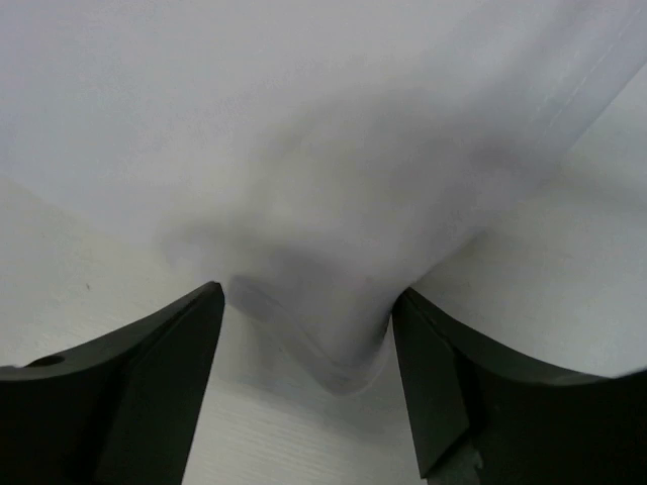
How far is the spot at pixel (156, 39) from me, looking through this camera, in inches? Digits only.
5.2
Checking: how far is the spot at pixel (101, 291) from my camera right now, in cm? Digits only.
18.2
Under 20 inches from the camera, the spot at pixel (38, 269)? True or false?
true
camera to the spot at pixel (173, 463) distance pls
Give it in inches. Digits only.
3.9
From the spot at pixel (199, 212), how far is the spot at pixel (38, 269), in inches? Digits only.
3.7
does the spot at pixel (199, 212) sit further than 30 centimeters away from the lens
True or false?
false
